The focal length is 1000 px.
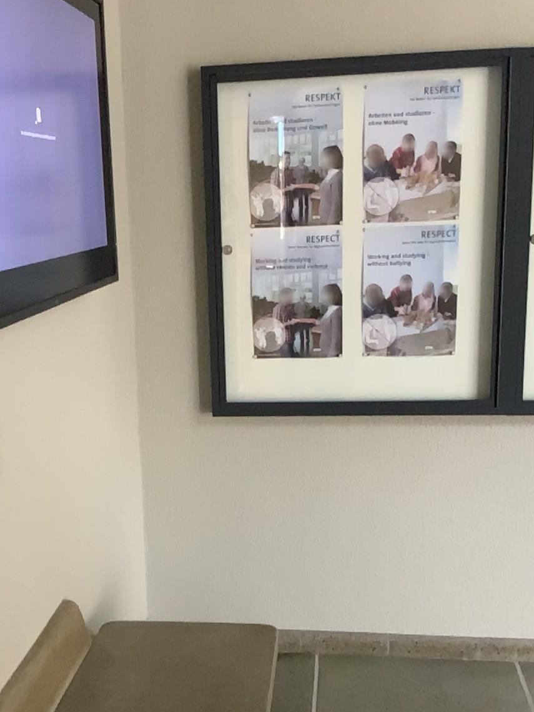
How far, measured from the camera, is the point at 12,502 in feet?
7.13

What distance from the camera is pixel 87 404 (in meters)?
2.79

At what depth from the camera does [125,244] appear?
3370mm

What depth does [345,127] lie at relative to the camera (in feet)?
10.6

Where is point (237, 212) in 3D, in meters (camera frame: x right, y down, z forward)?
(-0.10, -0.47, 3.29)

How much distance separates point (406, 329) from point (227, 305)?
0.59 metres

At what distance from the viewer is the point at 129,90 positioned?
3294 millimetres

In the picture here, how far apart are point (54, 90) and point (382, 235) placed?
1365 mm

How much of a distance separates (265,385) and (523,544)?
1.03 meters

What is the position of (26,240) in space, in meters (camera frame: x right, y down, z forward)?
(-0.48, -0.23, 2.00)

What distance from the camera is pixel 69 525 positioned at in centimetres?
259

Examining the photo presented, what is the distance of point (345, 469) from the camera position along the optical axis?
3441 mm

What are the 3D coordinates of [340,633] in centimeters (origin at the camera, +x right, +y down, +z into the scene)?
(26, 99, 352)

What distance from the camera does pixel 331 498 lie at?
11.3ft

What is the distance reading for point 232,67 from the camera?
10.6ft
